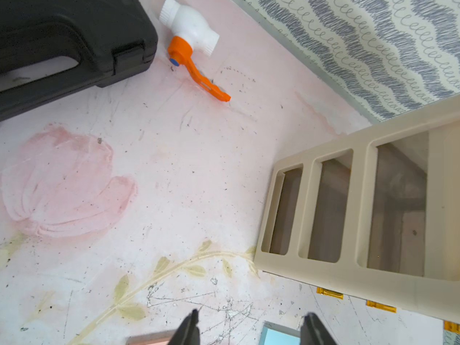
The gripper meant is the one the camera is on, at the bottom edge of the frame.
Which way, up or down in the wrist camera picture, should the jaws move so they point straight at the black case at [21, 16]? Up
The gripper needs to line up with the black case at [21, 16]; what side-to-side move does that take, in cm? Roughly is fine. Spell it out. Eighteen centimetres to the left
Forward distance along the tool axis, fingertips to the black case at [21, 16], in cm? Roughly is fine. Spell it out. Seventeen centimetres
